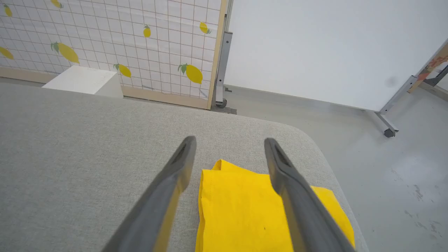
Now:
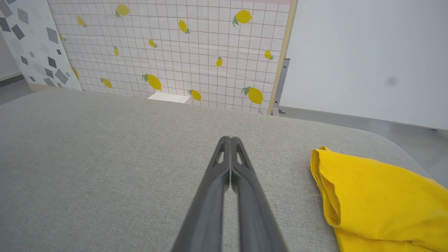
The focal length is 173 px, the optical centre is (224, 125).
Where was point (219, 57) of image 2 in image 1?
[146, 26]
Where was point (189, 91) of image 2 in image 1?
[114, 65]
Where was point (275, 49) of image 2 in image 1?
[212, 22]
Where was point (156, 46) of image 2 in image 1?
[62, 6]
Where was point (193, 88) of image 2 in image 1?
[119, 61]
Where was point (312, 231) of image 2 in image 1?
out of view
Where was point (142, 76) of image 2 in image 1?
[51, 45]
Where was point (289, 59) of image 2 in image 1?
[231, 34]
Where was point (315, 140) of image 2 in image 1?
[224, 145]
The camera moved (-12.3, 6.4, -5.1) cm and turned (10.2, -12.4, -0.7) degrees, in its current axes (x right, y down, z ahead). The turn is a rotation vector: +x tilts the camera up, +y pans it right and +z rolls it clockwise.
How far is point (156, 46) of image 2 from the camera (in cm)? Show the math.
In image 1: (62, 6)
Lens distortion: too large to triangulate
Depth by eye ~ 88.3 cm
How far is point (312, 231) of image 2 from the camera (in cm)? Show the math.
In image 1: out of view, so can't triangulate
Depth by eye ~ 20.6 cm
